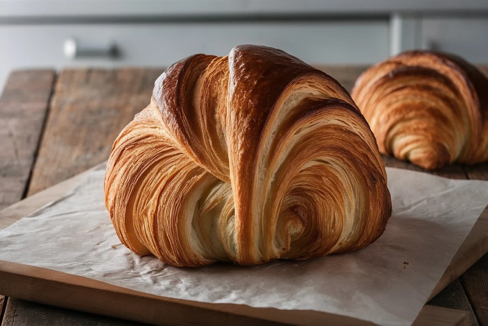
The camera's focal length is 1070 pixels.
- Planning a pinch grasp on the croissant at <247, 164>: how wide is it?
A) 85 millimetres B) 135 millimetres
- B)
